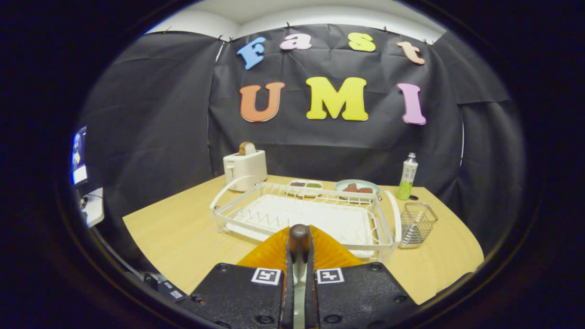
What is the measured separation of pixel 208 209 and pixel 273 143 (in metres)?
0.590

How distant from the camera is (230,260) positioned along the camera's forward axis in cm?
22.0

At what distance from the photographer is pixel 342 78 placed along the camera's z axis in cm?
70.8

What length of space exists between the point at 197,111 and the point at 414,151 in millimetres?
1423

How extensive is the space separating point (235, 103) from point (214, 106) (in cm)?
18.3

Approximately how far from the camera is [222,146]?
0.984m

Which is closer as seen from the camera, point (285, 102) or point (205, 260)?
point (205, 260)

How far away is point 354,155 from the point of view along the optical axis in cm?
78.7

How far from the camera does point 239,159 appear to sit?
0.560 meters

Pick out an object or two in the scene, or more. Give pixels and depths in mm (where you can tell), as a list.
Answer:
- white wire dish rack (301,216)
- small two-part dish (306,185)
- spoon (300,239)
- wooden table (178,235)
- green-and-white bottle (407,177): 470 mm
- small wire basket (417,223)

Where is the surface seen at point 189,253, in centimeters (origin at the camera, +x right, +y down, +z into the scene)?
(-22.7, 21.6, 21.0)

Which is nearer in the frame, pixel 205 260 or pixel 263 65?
pixel 205 260

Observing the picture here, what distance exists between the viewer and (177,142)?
76.7cm

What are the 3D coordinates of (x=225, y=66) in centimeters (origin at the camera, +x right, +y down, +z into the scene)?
(-53.2, -86.2, 84.4)

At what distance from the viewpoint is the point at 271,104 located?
33.65 inches

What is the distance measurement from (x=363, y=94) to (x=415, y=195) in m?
0.661

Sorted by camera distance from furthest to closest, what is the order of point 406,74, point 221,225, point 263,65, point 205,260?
point 263,65
point 406,74
point 221,225
point 205,260

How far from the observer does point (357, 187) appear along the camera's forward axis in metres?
0.655
